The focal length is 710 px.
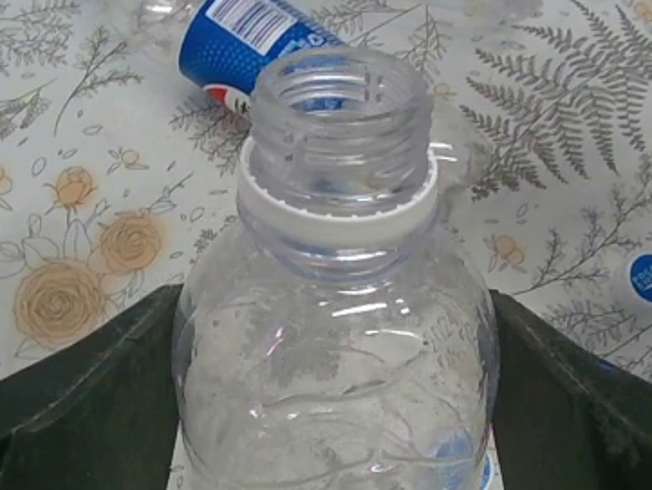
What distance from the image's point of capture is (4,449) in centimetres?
7.2

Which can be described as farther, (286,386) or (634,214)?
(634,214)

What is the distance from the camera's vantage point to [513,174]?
366 millimetres

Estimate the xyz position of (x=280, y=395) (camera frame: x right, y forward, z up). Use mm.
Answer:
(-7, 114, -24)

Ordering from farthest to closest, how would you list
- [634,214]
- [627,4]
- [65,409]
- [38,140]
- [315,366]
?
[627,4] > [634,214] > [38,140] > [315,366] > [65,409]

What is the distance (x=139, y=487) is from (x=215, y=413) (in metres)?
0.017

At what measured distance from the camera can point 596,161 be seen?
0.374 m

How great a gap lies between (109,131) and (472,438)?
0.275 meters

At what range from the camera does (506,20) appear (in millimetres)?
395

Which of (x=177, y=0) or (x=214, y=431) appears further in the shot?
(x=177, y=0)

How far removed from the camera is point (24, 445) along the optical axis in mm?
75

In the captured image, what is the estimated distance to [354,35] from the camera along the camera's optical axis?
381mm

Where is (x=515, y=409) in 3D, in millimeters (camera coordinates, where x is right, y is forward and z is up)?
(32, 119, -28)

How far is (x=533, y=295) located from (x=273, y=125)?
0.903 feet

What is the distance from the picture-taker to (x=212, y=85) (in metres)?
0.323

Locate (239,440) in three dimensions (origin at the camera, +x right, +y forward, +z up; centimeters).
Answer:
(-1.4, 11.9, -3.2)

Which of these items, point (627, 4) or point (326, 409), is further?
point (627, 4)

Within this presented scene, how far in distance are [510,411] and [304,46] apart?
8.69 inches

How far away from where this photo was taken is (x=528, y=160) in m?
0.369

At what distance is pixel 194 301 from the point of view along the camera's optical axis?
0.127 m

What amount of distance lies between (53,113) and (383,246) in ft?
0.951

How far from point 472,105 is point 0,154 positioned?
23.9 centimetres

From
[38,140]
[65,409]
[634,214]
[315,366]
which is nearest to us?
[65,409]
